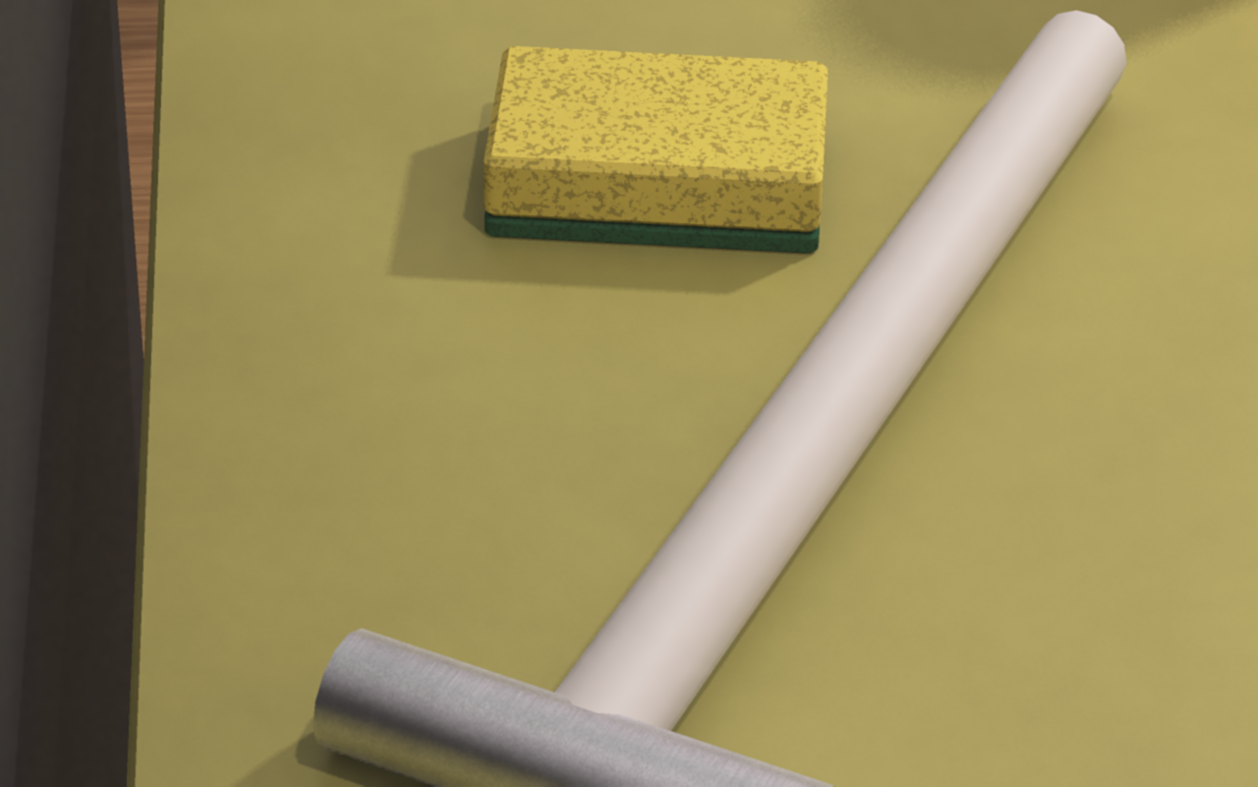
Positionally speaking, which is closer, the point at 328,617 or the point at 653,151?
the point at 328,617

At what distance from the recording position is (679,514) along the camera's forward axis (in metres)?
0.895

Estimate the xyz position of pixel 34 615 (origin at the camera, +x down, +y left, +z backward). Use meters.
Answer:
(0.053, 0.142, -0.921)

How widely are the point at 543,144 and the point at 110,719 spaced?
0.978 feet

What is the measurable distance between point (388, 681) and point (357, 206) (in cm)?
21.3

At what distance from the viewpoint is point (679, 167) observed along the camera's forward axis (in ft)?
3.169

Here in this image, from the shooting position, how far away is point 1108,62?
101.6cm

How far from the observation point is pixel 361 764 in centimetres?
82.5

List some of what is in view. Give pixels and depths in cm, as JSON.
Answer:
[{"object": "sponge", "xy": [657, 150], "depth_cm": 97.1}]

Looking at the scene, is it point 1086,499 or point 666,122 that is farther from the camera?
point 666,122

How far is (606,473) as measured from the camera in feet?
2.973

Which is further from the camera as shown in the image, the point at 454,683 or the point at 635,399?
the point at 635,399

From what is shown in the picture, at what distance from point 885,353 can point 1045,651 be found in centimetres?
8.9

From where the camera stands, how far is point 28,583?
0.908 meters

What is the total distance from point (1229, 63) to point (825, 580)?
0.825ft

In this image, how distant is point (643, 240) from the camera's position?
97.8 centimetres

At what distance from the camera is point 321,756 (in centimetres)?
82.7

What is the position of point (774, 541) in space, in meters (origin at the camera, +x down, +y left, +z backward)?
(0.033, -0.033, -0.857)
